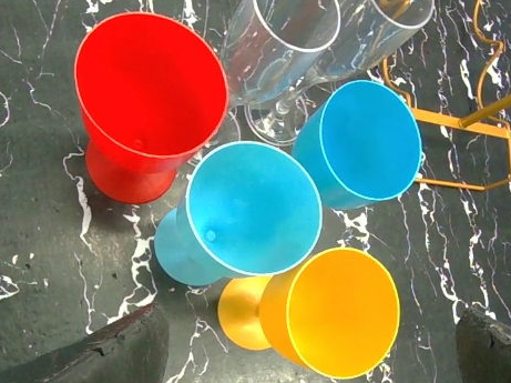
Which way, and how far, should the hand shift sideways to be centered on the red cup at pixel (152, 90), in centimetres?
left: 11.0
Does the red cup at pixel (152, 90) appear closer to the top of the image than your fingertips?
yes
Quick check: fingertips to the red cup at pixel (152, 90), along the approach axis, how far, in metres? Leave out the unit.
0.210
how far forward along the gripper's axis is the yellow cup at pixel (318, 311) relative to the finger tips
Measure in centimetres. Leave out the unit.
13.0
